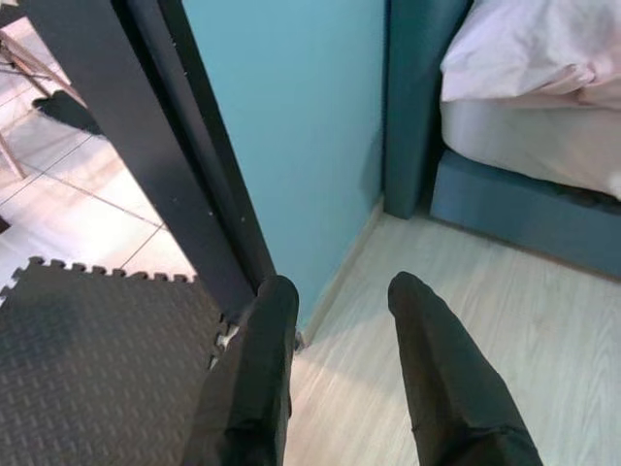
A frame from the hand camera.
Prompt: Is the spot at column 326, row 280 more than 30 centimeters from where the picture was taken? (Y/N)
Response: Y

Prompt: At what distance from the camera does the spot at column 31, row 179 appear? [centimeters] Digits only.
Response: 120.9

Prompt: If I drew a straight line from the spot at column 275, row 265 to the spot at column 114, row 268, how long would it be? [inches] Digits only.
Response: 22.5

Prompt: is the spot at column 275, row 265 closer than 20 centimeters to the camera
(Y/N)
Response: N

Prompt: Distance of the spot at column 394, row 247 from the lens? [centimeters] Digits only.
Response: 92.9

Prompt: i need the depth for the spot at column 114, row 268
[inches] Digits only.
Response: 37.1

